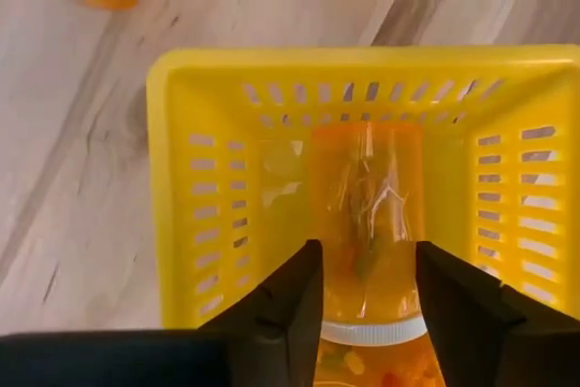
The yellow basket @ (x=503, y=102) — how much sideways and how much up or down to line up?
right by 40 mm and up by 44 mm
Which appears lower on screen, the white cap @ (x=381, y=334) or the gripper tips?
the white cap @ (x=381, y=334)
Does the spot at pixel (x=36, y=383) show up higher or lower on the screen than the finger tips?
lower
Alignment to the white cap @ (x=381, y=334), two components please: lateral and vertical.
right by 3 mm and down by 28 mm
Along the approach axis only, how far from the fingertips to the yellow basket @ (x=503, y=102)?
16 mm
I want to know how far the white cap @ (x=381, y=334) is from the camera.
114 mm
